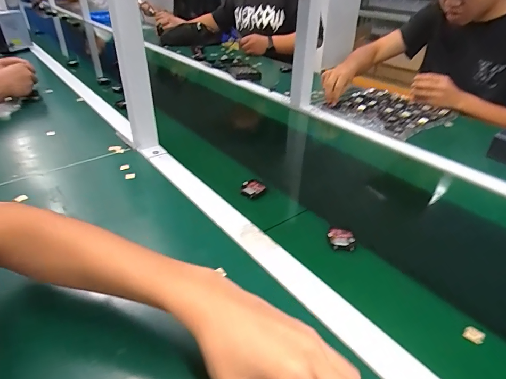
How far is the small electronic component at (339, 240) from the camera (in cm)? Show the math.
Opposite edges: (327, 239), (355, 239)
Actual size ≈ 4.0 cm
Apparent size = 355 - 327 = 28 px
Focal length ≈ 340 px
Depth = focal length · actual size / apparent size = 340 · 4.0 / 28 = 48.6 cm
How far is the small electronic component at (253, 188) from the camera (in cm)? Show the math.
Opposite edges: (240, 189), (266, 189)
Actual size ≈ 4.5 cm
Apparent size = 266 - 240 = 26 px
Depth = focal length · actual size / apparent size = 340 · 4.5 / 26 = 58.8 cm
